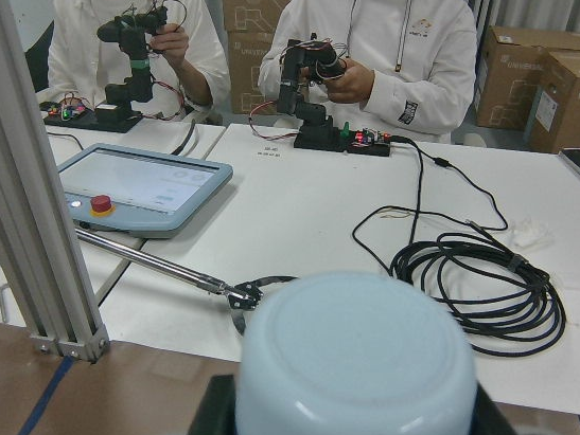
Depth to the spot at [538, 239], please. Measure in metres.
The depth is 0.763m.
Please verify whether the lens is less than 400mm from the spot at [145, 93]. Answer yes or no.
No
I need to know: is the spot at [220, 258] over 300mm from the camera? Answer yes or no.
Yes
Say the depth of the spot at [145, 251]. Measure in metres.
Looks like 0.734m.
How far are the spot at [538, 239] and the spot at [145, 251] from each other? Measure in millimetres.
roughly 603mm
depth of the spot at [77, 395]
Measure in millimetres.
I'd say 448mm.
